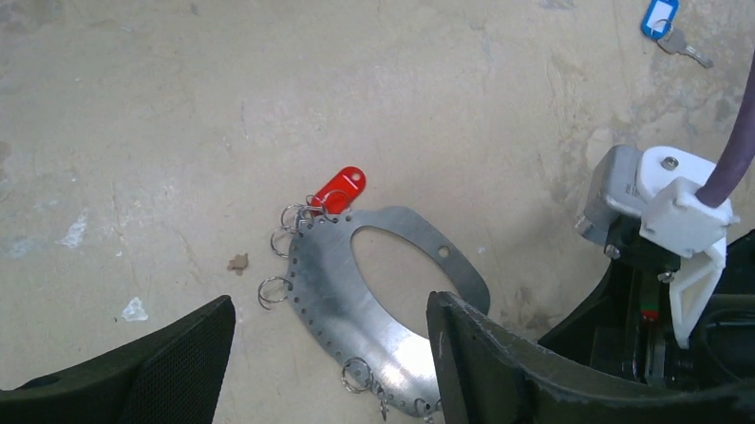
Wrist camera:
Which is farther from the tips of the gripper's fingers, the silver key at (672,43) or the red-tagged key at (345,185)?
The silver key.
Tell me: right or left, which way does the blue-tagged key at (655,26) have to move to be centred across the width of the photo?
Left.
Starting at the blue-tagged key at (655,26) in the picture, would you move down or up to reach the red-tagged key at (345,185)?
Down.
